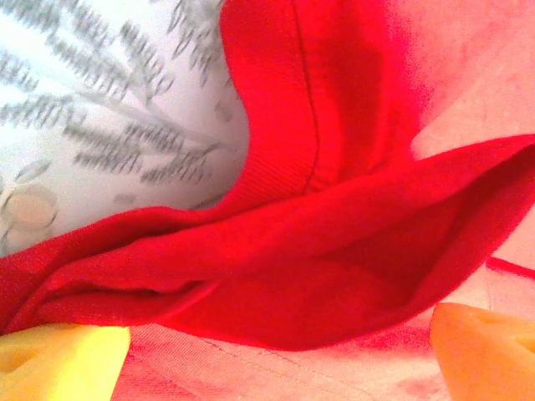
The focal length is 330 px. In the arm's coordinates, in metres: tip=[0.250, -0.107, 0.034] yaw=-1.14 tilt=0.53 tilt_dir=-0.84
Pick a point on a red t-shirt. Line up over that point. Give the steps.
Red t-shirt: pixel (334, 234)
Going straight down, the gripper lands at: (269, 312)
Error right in the picture ≈ 0.021 m
Error up in the picture ≈ 0.022 m
Picture right, in the arm's axes = (cos(yaw), sin(yaw)) = (cos(-1.14), sin(-1.14)) = (0.418, -0.909)
Picture up, in the arm's axes = (-sin(yaw), cos(yaw)) = (0.909, 0.418)
Move = error right × picture right + error up × picture up = 0.021 × (0.418, -0.909) + 0.022 × (0.909, 0.418) = (0.029, -0.010) m
Target = tip + move = (0.250, -0.107) + (0.029, -0.010) = (0.279, -0.117) m
Length of the move = √(0.029² + (-0.010)²) = 0.031 m
Already lined up (within 0.02 m)? 0.031 ≥ 0.02, so no
